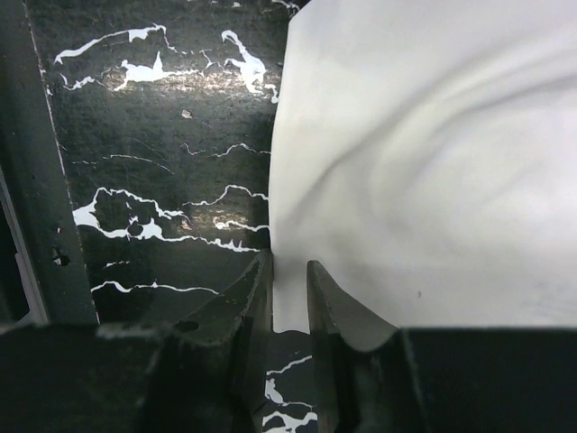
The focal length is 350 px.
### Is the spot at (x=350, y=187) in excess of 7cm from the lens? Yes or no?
Yes.

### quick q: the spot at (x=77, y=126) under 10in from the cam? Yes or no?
Yes.

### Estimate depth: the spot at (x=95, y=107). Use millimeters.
Roughly 134mm.

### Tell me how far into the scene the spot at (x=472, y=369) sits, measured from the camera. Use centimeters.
Roughly 3.1cm.

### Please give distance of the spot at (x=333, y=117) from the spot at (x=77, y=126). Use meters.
Roughly 0.100m.

